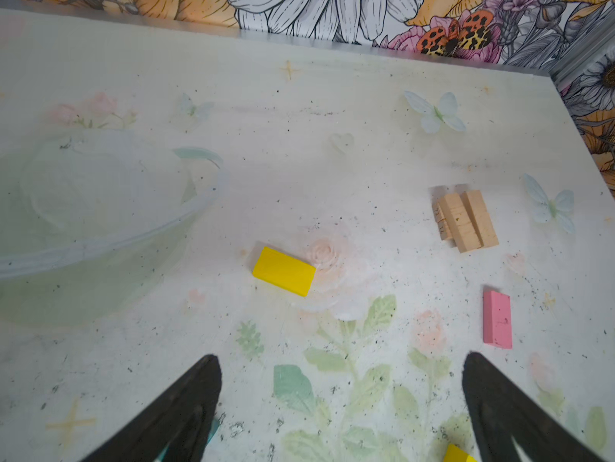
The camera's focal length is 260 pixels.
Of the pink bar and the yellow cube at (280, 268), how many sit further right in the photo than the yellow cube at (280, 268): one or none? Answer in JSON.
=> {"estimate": "one"}
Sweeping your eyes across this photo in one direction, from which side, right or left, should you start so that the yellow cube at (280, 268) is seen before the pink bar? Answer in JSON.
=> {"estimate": "left"}
